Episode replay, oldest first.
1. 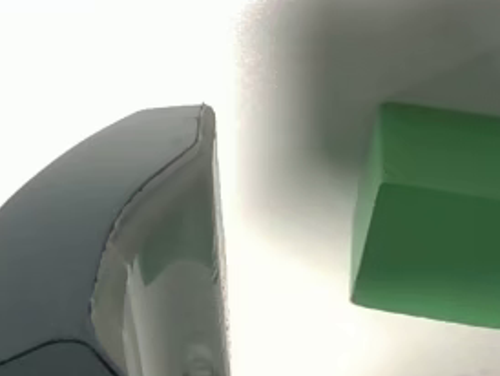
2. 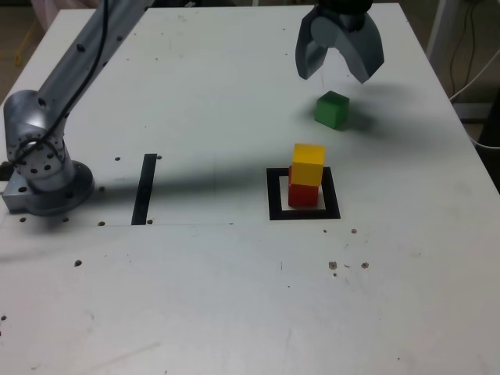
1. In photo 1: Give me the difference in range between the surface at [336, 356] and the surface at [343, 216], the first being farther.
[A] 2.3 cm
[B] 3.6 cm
B
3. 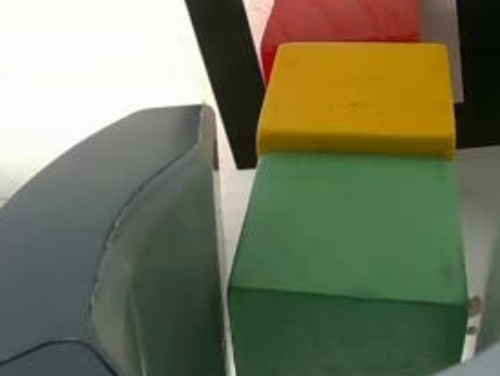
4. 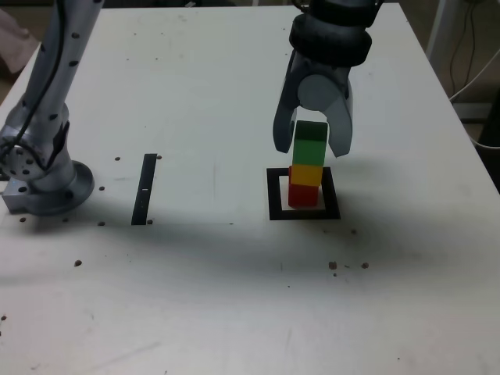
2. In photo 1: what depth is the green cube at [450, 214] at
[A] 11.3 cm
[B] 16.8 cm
B
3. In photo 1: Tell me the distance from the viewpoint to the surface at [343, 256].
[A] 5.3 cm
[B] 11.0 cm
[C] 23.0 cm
C
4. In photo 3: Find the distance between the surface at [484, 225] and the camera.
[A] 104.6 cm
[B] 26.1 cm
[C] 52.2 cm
B
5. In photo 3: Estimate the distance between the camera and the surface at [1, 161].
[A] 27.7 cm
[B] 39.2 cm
A
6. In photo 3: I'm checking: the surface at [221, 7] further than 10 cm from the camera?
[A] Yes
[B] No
A
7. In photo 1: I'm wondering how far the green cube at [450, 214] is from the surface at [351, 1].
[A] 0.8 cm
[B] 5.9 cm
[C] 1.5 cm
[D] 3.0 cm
B
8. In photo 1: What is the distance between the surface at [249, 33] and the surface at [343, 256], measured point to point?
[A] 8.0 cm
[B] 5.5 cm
A
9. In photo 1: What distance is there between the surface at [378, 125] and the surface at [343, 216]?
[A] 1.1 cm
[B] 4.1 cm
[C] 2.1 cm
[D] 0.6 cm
B
